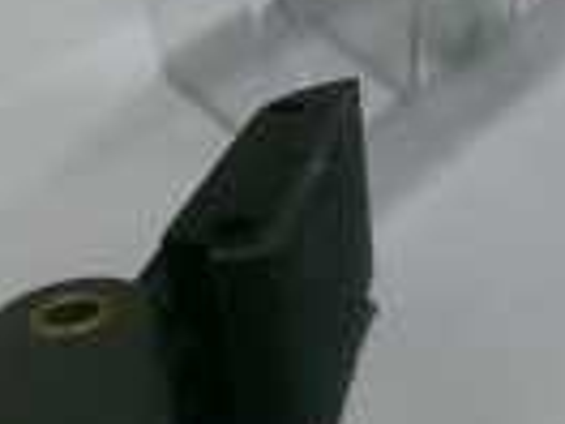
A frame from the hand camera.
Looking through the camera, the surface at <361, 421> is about 20.5 centimetres away.
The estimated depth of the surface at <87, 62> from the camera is 27.9 centimetres.
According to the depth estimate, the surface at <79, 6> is 29.3 centimetres from the camera.
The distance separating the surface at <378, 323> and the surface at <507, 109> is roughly 7.7 centimetres.
